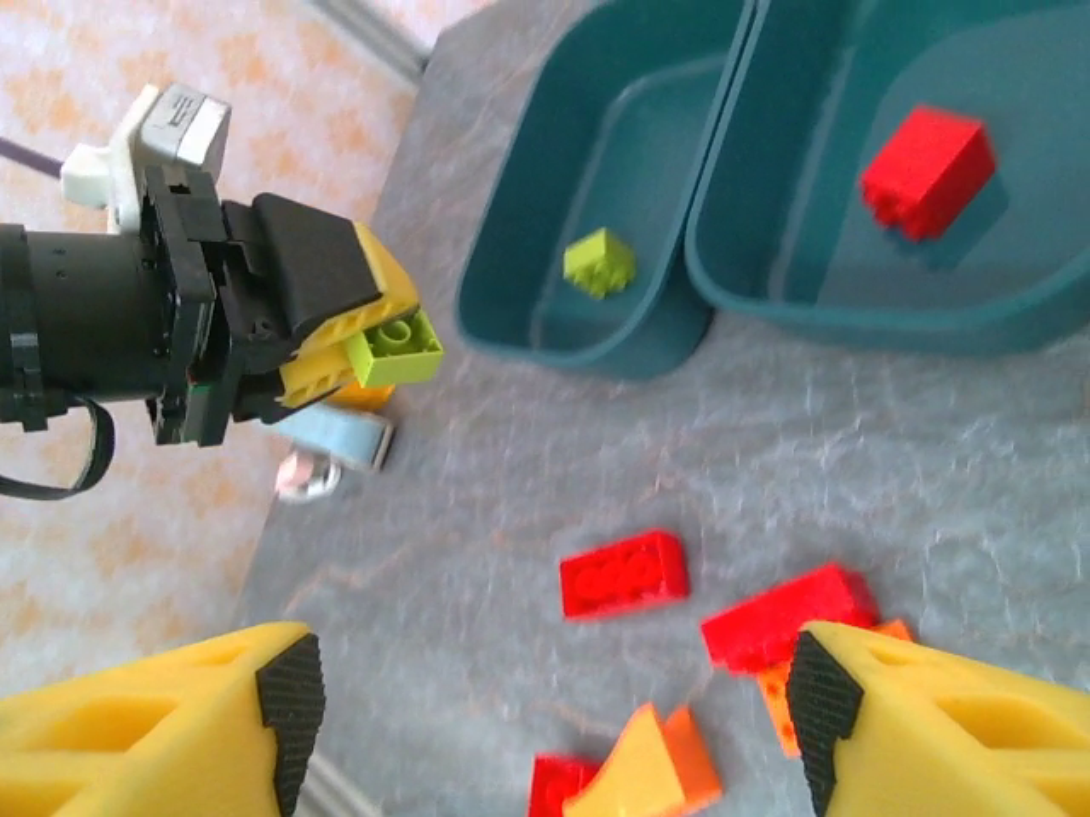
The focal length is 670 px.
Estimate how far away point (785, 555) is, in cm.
29.7
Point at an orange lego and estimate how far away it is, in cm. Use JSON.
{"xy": [659, 773], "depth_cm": 27.1}
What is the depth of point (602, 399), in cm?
40.2
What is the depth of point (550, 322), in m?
0.450
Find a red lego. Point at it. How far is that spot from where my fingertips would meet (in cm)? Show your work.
Where the fingertips would meet: pixel (554, 653), depth ≈ 9.3 cm
Red lego: pixel (937, 162), depth ≈ 27.1 cm
Ahead = object depth − fingertip depth = 27.1 − 9.3 = 17.8 cm
Right of the fingertips ≈ 15.8 cm
Down from the fingertips ≈ -13.4 cm
Total distance = √(ahead² + right² + down²) = √(17.8² + 15.8² + (-13.4)²) = 27.3 cm
